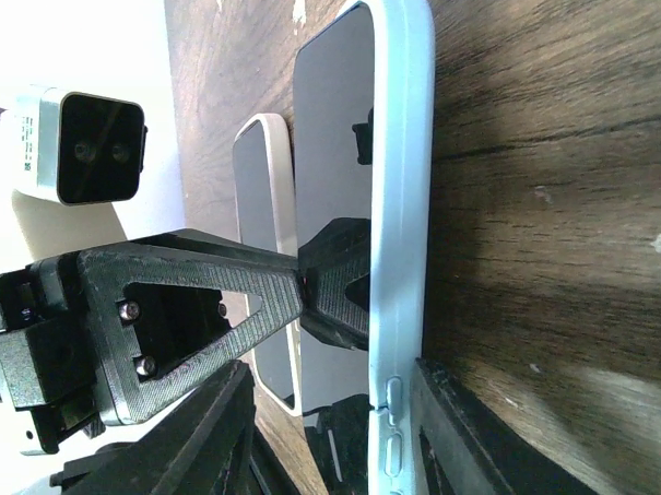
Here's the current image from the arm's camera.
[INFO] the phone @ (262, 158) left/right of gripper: left
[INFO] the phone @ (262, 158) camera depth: 208 mm
